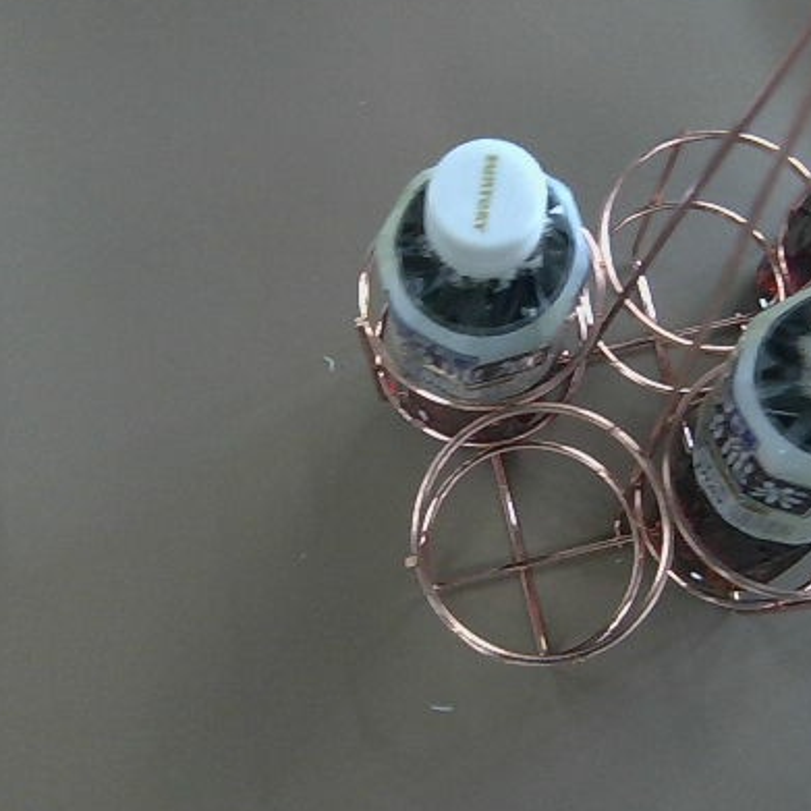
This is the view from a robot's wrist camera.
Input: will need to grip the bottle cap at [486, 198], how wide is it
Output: 3.6cm
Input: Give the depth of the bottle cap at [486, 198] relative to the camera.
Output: 28.8cm
